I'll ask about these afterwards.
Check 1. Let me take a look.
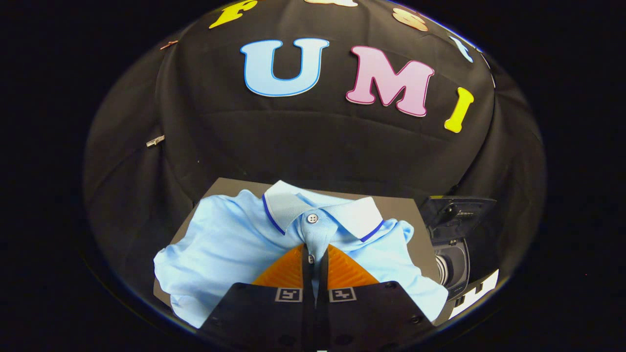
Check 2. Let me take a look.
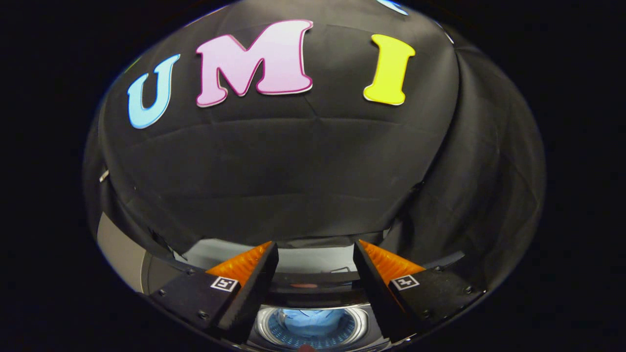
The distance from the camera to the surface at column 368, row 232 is 82.6 cm.
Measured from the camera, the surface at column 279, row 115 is 40.1 cm away.
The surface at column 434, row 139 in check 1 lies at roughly 59.4 cm from the camera.
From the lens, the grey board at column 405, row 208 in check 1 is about 26.2 cm away.
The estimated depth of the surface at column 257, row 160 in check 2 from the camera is 48.3 cm.
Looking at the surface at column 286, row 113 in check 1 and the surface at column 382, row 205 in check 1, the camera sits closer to the surface at column 382, row 205 in check 1.
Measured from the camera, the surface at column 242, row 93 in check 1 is 49.1 cm away.
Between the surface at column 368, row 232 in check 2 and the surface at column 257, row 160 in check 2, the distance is 71.1 cm.
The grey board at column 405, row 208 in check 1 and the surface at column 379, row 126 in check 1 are 46.4 cm apart.
